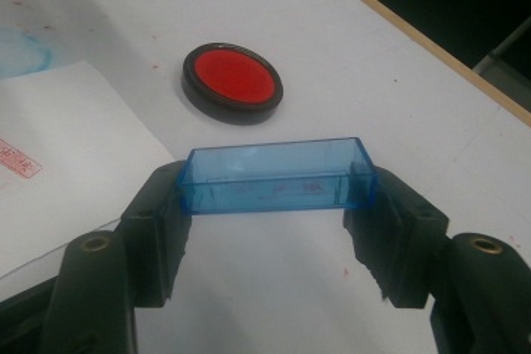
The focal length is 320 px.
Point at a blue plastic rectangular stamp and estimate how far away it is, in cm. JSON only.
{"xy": [303, 183], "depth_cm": 7.3}
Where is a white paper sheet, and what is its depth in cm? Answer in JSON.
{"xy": [8, 213], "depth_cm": 13.3}
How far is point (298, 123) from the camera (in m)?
0.223
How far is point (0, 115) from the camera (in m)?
0.158
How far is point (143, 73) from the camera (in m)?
0.206
